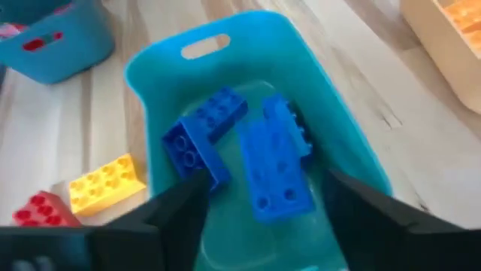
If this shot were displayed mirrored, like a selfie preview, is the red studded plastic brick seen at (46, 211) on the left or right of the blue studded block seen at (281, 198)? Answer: Right
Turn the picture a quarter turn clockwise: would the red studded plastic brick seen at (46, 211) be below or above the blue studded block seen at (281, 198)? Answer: Above
